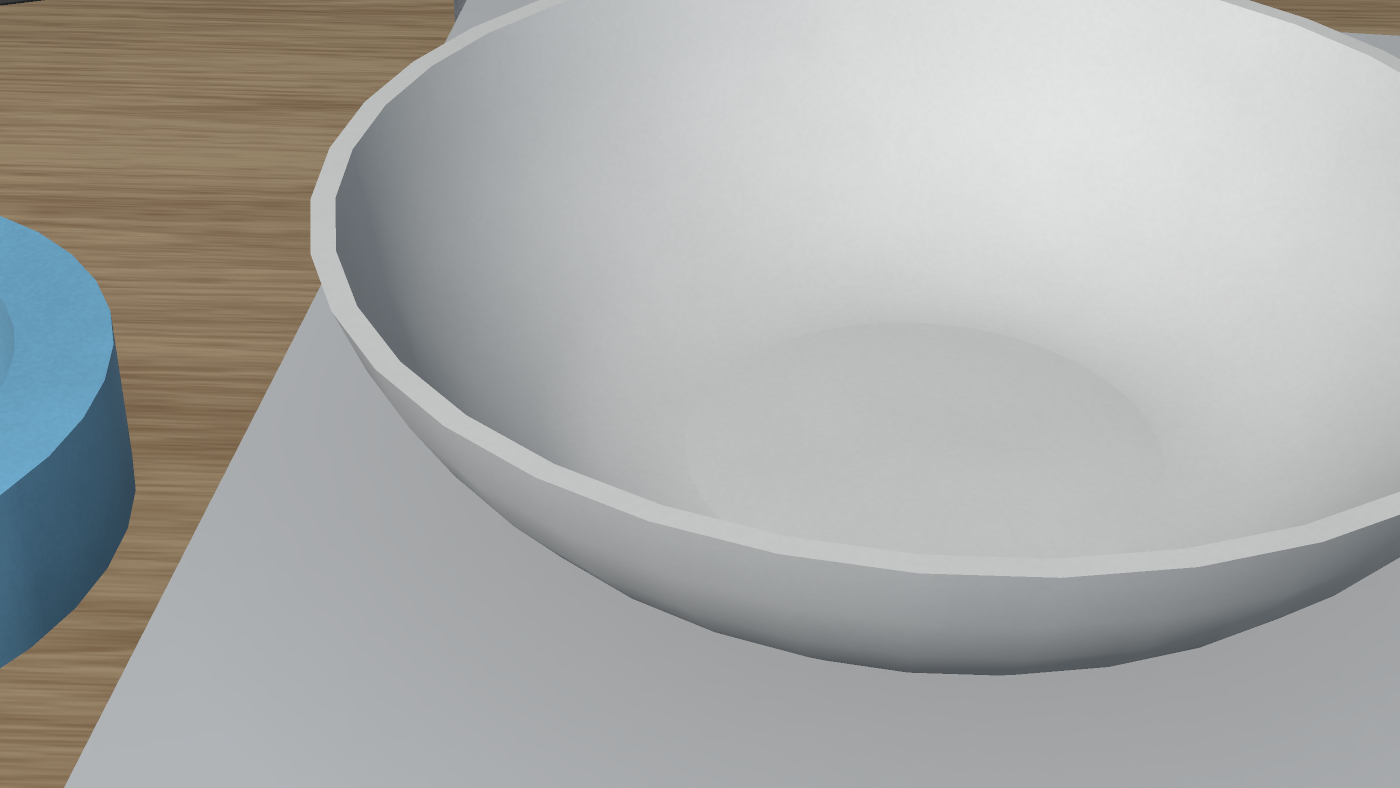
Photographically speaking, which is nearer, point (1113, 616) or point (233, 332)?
point (1113, 616)

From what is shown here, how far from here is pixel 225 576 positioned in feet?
0.93

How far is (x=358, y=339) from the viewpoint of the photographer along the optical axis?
251 mm

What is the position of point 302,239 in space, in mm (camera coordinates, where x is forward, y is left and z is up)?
(376, 66, 26)

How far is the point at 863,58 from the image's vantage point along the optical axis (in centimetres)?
34.6

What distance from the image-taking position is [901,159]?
0.34 meters

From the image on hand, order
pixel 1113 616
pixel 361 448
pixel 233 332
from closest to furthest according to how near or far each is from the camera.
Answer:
1. pixel 1113 616
2. pixel 361 448
3. pixel 233 332

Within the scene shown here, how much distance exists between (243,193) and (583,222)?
8.9 cm

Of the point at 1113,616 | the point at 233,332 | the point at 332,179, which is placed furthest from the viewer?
the point at 233,332

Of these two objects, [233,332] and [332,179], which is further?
[233,332]

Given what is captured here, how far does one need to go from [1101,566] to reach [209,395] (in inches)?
6.44

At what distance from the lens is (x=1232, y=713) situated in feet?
0.87

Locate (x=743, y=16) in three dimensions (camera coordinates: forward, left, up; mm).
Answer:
(342, -7, 57)

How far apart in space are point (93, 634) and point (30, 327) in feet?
0.15

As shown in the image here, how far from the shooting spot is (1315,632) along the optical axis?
278mm

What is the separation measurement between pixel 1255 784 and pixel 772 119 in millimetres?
133

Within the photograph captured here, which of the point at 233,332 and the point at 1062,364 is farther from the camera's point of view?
the point at 233,332

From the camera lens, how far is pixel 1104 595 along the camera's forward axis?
221 mm

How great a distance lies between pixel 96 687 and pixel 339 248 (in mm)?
64

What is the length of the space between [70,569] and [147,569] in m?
0.01

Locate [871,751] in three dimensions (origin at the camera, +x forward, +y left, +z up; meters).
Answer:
(0.259, -0.020, -0.041)

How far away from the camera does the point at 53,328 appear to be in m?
0.31

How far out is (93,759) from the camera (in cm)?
25.6
